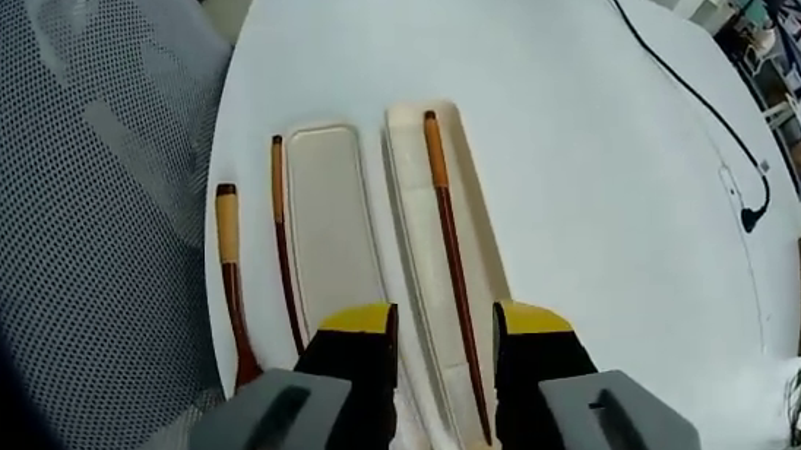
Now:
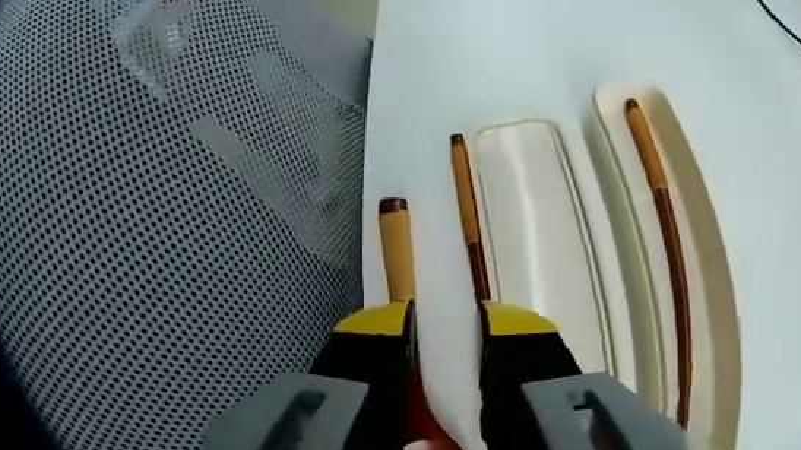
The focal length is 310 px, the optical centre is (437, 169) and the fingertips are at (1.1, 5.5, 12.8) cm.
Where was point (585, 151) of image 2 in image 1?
[380, 156]
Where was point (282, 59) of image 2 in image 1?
[164, 52]
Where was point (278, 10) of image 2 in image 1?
[164, 10]
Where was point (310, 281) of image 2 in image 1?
[171, 255]
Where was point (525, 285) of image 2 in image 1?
[319, 266]
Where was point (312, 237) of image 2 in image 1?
[171, 215]
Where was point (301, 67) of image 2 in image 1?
[178, 60]
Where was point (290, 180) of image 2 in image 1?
[157, 165]
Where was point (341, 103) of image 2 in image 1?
[207, 93]
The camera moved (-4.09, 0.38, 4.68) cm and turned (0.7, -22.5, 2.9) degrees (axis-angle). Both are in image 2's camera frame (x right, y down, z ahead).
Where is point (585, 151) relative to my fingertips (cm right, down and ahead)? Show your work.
In image 1: (380, 156)
Lens distortion: too large to triangulate
Depth by eye ~ 16.5 cm
Right of the camera ~ 8.6 cm
Down from the camera ~ -1.0 cm
Offset = (right, down, depth) - fingertips = (8.6, -1.0, 16.5) - (1.1, 5.5, 12.8) = (7.5, -6.5, 3.7) cm
Would the fingertips close on that exact spot? no
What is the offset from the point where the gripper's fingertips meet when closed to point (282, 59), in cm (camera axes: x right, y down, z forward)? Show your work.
In image 1: (164, 52)
Lens distortion: too large to triangulate
Depth by eye ~ 16.8 cm
Right of the camera ~ -9.7 cm
Down from the camera ~ -6.9 cm
Offset = (right, down, depth) - fingertips = (-9.7, -6.9, 16.8) - (1.1, 5.5, 12.8) = (-10.8, -12.4, 4.0) cm
Would the fingertips close on that exact spot? no
